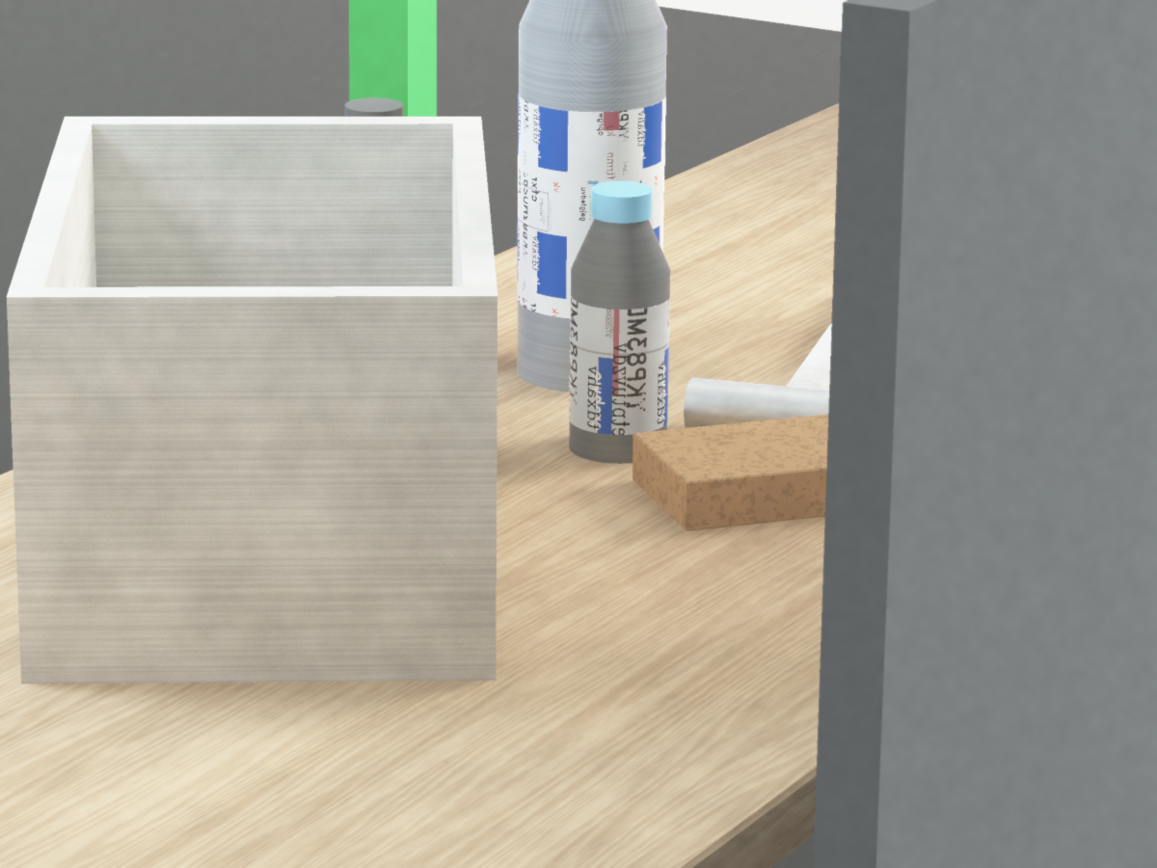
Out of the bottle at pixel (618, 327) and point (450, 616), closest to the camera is point (450, 616).
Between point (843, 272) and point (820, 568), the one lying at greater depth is point (820, 568).
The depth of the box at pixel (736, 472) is 1.82 m.
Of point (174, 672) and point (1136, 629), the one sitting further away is point (174, 672).
